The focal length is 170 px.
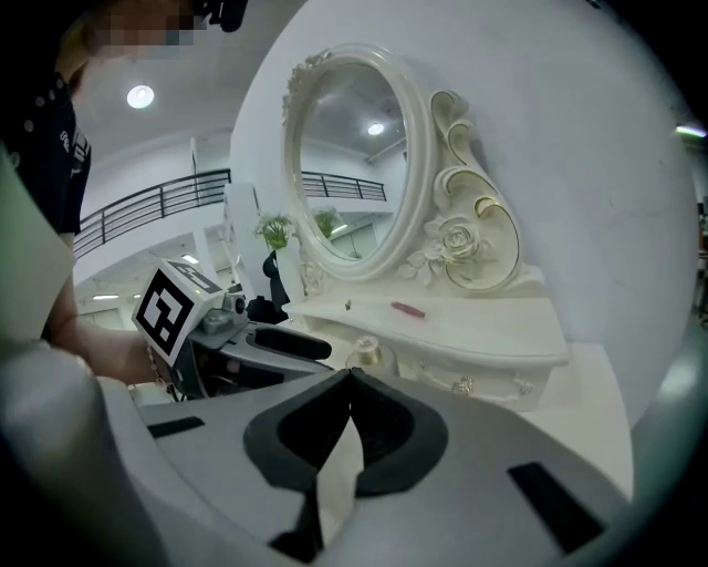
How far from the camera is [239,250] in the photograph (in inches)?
47.36

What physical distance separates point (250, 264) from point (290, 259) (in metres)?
0.917

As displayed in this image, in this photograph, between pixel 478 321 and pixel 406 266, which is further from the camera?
pixel 406 266

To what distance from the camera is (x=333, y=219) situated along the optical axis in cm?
61.9

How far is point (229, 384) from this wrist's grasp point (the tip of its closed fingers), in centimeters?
10.9

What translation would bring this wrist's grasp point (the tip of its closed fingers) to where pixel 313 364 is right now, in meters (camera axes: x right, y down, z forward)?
(-0.027, 0.013, 0.024)

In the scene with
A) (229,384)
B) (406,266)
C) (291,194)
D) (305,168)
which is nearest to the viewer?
(229,384)

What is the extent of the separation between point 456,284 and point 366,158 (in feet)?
17.007

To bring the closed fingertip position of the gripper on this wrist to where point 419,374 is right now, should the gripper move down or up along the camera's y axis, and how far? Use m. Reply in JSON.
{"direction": "down", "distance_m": 0.070}

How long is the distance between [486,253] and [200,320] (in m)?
0.335

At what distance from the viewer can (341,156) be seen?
148.04 inches

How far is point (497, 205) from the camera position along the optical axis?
0.165 m

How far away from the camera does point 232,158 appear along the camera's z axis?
2.094 metres

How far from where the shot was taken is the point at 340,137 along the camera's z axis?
343.4 cm

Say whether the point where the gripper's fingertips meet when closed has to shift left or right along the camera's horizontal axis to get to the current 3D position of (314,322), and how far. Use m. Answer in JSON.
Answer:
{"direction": "left", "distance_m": 0.118}

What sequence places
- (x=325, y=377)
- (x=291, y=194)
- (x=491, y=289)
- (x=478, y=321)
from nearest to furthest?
1. (x=325, y=377)
2. (x=478, y=321)
3. (x=491, y=289)
4. (x=291, y=194)

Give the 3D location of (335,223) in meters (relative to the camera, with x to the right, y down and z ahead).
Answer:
(-0.071, -0.243, 0.625)

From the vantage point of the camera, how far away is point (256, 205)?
1275mm

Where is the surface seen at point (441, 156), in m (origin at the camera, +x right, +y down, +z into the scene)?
(0.130, -0.191, 0.195)

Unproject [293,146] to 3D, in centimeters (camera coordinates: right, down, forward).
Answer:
(-21.6, -49.8, 48.1)

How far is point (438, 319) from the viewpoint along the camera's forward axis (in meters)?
0.216

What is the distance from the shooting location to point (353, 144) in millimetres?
3614

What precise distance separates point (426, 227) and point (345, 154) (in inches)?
193.46

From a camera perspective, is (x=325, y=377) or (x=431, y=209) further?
(x=431, y=209)

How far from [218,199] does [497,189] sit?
4318 millimetres

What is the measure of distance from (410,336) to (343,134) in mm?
5046

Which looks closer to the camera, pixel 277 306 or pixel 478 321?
pixel 478 321
